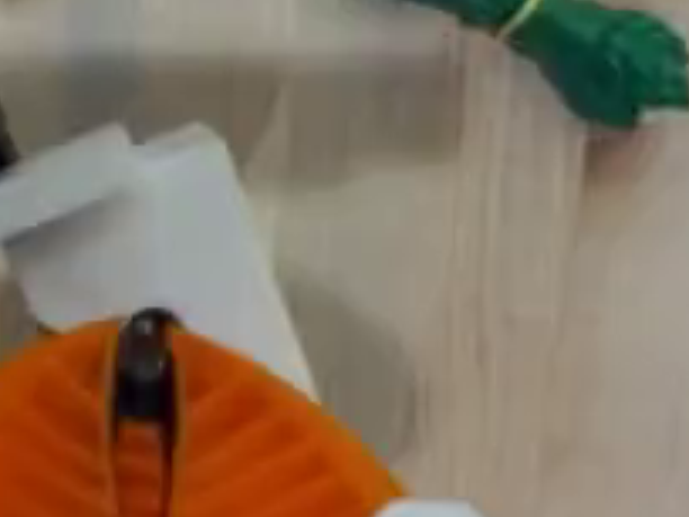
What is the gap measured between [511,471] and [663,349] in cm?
6.1

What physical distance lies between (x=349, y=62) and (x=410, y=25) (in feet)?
0.07

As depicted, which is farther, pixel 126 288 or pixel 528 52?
pixel 528 52

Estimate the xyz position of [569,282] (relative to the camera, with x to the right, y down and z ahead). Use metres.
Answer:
(0.068, 0.008, 0.408)

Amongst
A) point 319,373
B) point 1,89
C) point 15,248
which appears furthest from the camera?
point 319,373

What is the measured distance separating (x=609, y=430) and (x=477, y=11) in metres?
0.14

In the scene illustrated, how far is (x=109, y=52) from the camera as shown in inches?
14.59

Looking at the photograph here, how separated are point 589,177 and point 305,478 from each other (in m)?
0.25

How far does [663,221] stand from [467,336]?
0.228 feet

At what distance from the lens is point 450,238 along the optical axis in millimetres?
399

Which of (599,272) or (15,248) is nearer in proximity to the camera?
(15,248)

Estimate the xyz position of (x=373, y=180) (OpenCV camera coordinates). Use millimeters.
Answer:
(8, -24, 392)

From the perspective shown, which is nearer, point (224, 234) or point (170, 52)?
point (224, 234)

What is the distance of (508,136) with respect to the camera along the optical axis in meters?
0.40

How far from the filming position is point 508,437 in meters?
0.41

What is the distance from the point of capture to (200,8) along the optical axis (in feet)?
1.23

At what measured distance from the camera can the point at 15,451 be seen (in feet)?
0.54

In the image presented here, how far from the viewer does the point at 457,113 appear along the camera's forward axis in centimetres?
39.4

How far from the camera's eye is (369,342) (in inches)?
15.69

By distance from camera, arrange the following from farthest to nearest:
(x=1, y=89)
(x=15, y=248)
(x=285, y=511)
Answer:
(x=1, y=89) > (x=15, y=248) > (x=285, y=511)

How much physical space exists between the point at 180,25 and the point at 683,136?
15.9 cm

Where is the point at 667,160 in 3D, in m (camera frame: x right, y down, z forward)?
(0.097, -0.030, 0.409)

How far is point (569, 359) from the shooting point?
41.2cm
